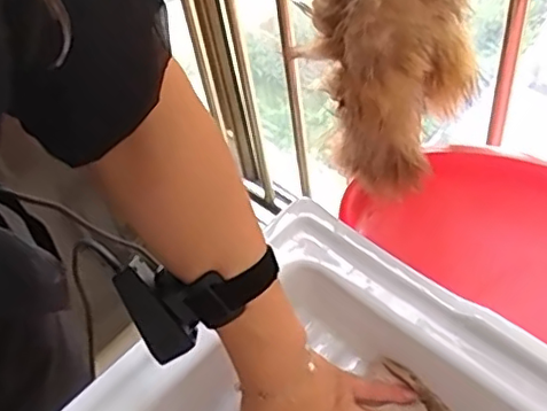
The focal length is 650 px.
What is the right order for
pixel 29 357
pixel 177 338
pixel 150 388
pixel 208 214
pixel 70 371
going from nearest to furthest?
pixel 208 214, pixel 177 338, pixel 150 388, pixel 29 357, pixel 70 371

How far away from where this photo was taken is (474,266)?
2.062 feet

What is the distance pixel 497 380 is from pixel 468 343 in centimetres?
3.2

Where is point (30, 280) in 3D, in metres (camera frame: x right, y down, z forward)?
(-0.179, 0.055, 0.506)

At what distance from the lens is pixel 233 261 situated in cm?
40.2

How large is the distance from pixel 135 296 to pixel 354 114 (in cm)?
25.7

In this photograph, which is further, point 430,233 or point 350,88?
point 430,233

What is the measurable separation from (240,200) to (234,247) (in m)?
0.03

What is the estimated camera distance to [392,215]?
678 millimetres

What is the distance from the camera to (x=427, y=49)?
0.51 meters

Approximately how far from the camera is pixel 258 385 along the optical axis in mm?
443

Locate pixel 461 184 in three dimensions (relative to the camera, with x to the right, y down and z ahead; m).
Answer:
(0.183, -0.021, 0.614)

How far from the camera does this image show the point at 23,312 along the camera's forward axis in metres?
0.51

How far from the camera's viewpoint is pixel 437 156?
61.8cm

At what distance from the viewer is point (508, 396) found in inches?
17.93

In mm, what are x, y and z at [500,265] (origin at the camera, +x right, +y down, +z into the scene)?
(220, 58, 612)

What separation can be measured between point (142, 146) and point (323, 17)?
28.5 centimetres

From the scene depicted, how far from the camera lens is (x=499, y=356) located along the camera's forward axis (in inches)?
18.16

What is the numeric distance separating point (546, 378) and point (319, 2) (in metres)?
0.36

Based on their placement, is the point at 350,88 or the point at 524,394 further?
the point at 350,88

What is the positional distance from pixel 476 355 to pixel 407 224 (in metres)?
0.22

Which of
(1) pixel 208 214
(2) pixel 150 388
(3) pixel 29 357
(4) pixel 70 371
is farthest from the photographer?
(4) pixel 70 371

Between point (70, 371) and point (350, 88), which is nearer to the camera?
point (350, 88)
